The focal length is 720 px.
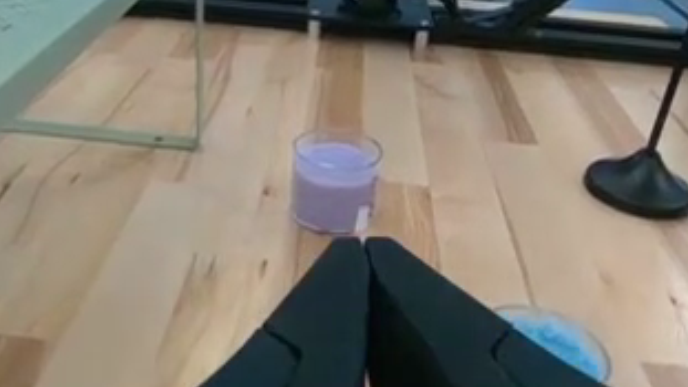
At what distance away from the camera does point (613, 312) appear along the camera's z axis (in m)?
0.395

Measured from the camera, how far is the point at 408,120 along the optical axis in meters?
0.584

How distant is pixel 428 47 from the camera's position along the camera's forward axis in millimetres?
747

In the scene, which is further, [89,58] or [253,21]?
[253,21]

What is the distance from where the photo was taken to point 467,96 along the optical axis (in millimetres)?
644

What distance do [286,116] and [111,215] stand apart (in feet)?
0.623

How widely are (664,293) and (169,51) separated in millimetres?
474

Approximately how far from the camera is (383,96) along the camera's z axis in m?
0.626

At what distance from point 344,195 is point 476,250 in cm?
8.7

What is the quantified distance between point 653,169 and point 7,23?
0.426m

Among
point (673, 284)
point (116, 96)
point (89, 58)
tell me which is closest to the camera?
point (673, 284)

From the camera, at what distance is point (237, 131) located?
0.539 m

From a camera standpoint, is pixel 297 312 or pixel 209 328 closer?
pixel 297 312

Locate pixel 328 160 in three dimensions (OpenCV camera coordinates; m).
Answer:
(-0.010, -0.020, 0.419)

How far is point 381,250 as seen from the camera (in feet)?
0.332

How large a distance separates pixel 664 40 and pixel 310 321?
803 mm

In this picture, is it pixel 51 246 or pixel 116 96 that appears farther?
pixel 116 96

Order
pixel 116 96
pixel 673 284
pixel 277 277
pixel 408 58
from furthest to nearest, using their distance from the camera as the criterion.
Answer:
pixel 408 58 → pixel 116 96 → pixel 673 284 → pixel 277 277

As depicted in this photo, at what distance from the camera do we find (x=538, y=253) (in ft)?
1.429

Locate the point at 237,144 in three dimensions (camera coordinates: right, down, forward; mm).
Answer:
(-78, -36, 520)

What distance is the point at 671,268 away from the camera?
0.436m

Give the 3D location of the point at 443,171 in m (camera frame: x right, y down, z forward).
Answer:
(0.070, -0.016, 0.513)

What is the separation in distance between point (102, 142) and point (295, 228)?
170 mm
